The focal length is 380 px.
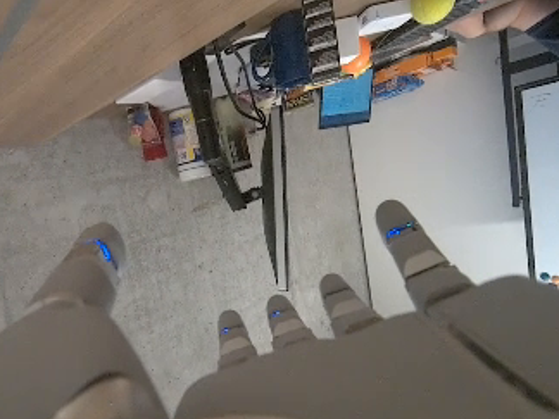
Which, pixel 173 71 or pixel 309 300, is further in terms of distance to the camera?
pixel 309 300

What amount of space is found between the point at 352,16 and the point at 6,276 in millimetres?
918

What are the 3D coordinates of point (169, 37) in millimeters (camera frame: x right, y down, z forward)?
(-143, -203, 489)

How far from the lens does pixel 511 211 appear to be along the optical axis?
1955 millimetres

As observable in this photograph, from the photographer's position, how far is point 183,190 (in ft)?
4.248

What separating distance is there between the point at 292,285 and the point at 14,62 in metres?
1.489

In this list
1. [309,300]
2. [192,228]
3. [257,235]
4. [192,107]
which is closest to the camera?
[192,107]

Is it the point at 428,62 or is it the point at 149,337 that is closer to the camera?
the point at 149,337

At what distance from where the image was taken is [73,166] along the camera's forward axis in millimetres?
974

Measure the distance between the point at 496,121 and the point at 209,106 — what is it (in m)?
1.631

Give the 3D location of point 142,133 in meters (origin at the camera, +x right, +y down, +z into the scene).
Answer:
(-0.393, -0.200, 1.051)

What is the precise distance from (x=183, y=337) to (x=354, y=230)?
132.1 centimetres

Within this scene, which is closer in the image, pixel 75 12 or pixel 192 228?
pixel 75 12

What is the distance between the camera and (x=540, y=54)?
1.623 m

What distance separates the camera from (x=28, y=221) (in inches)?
33.73

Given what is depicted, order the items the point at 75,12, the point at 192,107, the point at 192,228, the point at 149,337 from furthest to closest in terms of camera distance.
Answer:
1. the point at 192,228
2. the point at 149,337
3. the point at 192,107
4. the point at 75,12

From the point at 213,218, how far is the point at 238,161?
10.74 inches

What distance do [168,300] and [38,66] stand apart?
87.2 centimetres

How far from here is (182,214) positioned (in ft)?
4.198

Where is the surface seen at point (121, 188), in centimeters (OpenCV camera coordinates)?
(-47.8, -5.9, 109.3)

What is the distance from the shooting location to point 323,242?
2.021m

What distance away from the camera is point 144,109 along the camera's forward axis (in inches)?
40.19

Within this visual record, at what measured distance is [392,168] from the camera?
221.5cm
